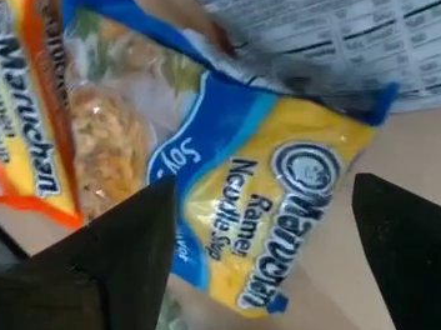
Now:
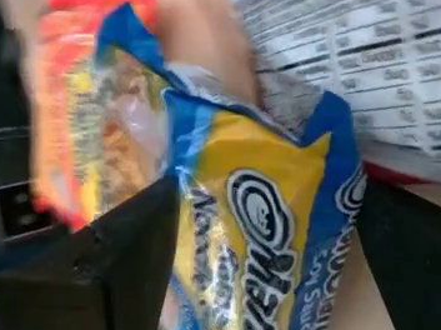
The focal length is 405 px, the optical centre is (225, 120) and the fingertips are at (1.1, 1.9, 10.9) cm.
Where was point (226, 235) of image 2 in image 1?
[262, 188]
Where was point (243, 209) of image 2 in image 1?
[286, 168]
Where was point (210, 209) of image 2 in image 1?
[247, 170]
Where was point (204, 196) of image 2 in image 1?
[244, 162]
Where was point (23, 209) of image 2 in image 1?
out of view
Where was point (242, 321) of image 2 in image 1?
[267, 244]
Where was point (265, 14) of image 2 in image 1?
[254, 8]
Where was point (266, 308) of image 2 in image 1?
[300, 232]
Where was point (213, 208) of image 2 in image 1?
[250, 169]
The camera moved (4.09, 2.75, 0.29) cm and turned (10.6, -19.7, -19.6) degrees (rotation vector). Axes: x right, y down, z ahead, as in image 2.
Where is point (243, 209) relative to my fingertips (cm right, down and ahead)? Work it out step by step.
Match in image 1: (286, 168)
Lens distortion: small
Corrected for the turn = (286, 168) rotated by (-10.6, 19.7, 19.6) degrees = (409, 304)
Shift in x = 409 - 243 = 166 px
Pixels from centre = 409 - 225 = 184 px
Depth = (focal length · move right - pixels from centre · move ahead) / shift = (405 · 4.09 - 184 · 0.29) / 166 = (1656.45 - 53.36) / 166 = 1603.09 / 166 = 9.7 cm
Right of the camera = (x - centre x) · depth / focal length = (243 - 225) · 9.7 / 405 = 0.4 cm
Down from the camera = (y - centre y) · depth / focal length = (209 - 120) · 9.7 / 405 = 2.1 cm
From the fingertips = (right, down, depth) - fingertips = (0.4, 2.1, 9.7) - (1.1, 1.9, 10.9) = (-0.7, 0.2, -1.2) cm
Between the fingers? yes
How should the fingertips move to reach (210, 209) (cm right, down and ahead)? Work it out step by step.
Match in image 1: (247, 170)
Lens distortion: small
Corrected for the turn = (247, 170) rotated by (-10.6, 19.7, 19.6) degrees = (362, 286)
Shift in x = 362 - 210 = 152 px
Pixels from centre = 362 - 225 = 137 px
Depth = (focal length · move right - pixels from centre · move ahead) / shift = (405 · 4.09 - 137 · 0.29) / 152 = (1656.45 - 39.73) / 152 = 1616.72 / 152 = 10.6 cm
Right of the camera = (x - centre x) · depth / focal length = (210 - 225) · 10.6 / 405 = -0.4 cm
Down from the camera = (y - centre y) · depth / focal length = (209 - 120) · 10.6 / 405 = 2.3 cm
From the fingertips = (right, down, depth) - fingertips = (-0.4, 2.3, 10.6) - (1.1, 1.9, 10.9) = (-1.5, 0.4, -0.3) cm
Between the fingers? yes
